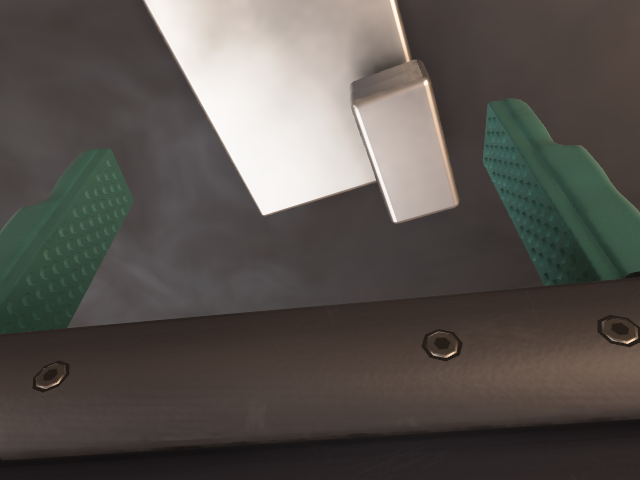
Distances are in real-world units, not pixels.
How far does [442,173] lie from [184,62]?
112mm

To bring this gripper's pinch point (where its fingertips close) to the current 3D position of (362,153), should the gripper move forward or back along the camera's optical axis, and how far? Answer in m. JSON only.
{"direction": "forward", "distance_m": 0.072}

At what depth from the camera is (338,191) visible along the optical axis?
23.6cm

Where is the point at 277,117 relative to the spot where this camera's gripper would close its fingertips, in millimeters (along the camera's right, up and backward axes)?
(-12, 27, -62)

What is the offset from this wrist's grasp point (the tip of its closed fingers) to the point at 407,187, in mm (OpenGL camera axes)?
(42, -5, -49)

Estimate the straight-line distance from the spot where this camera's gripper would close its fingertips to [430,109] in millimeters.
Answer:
59

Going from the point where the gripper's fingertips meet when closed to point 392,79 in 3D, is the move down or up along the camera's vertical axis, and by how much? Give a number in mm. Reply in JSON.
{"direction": "up", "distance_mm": 33}

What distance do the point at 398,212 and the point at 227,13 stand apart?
10.3 centimetres

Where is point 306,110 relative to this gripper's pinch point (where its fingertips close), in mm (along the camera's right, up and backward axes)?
(1, 29, -60)

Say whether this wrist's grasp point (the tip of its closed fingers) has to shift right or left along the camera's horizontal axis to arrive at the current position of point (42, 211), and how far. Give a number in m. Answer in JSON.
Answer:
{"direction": "left", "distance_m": 0.062}

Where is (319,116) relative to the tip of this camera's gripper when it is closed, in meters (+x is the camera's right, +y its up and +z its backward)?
(0.006, 0.027, -0.061)

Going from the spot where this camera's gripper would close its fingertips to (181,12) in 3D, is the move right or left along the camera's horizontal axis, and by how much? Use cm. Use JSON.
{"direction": "left", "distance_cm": 4.6}

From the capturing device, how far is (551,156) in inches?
4.37

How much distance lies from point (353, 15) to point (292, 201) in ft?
0.291

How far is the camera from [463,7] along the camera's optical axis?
190 millimetres

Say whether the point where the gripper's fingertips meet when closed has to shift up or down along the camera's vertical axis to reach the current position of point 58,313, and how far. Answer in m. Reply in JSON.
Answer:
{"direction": "down", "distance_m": 0.043}

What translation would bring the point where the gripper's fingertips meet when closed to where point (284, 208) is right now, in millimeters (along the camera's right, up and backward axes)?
(-11, -11, -92)

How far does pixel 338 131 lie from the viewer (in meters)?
0.216

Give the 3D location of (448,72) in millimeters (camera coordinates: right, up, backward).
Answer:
(53, 70, -205)

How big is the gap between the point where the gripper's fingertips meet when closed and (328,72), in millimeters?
65
